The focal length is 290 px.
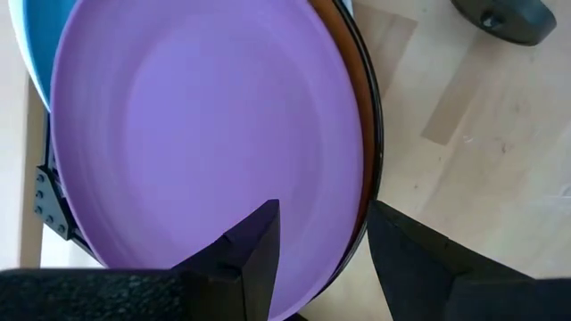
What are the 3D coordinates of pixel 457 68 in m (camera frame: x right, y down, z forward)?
(0.092, -0.052, 0.156)

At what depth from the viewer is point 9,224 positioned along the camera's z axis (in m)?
0.406

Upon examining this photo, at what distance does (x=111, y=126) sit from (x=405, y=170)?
0.199 meters

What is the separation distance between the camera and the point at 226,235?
74mm

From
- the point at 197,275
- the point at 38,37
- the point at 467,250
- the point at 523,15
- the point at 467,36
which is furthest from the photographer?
the point at 38,37

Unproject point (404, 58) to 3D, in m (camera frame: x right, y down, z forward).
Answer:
(0.067, -0.061, 0.166)

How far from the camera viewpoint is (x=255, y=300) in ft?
0.226

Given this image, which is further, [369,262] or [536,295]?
[369,262]

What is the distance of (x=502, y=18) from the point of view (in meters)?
0.128

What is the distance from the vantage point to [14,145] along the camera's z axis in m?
0.362

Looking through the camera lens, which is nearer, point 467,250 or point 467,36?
point 467,250

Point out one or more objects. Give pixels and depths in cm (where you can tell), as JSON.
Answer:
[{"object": "purple round plate", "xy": [205, 134]}, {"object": "blue plate", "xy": [36, 61], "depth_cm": 19.3}]

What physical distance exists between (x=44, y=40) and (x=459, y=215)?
289mm

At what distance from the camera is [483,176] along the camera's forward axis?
0.161 metres

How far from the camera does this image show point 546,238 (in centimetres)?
15.4

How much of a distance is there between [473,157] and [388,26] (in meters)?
0.089

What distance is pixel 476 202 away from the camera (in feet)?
0.540

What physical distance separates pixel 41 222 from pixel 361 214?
478 millimetres
